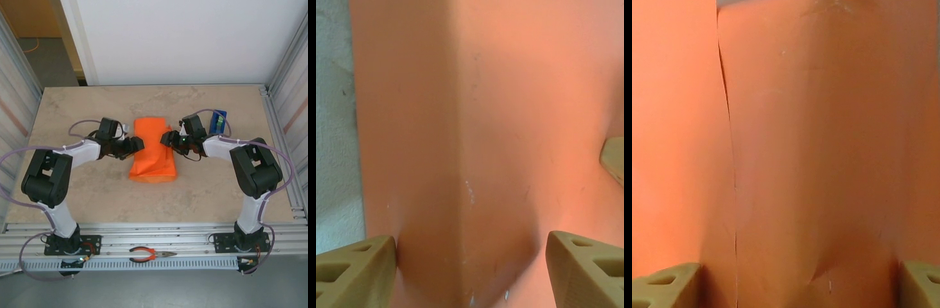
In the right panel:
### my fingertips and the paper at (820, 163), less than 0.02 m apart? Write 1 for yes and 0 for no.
0

